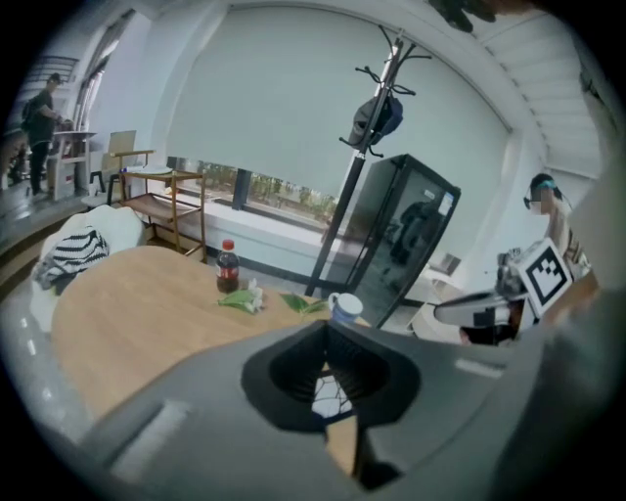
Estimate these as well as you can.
| point column 379, row 167 camera range | 71 cm |
| which nearer point column 419, row 229 vs point column 254, row 187 | point column 419, row 229 |
| real distance point column 427, row 337 to point column 293, row 277 | 114 cm |
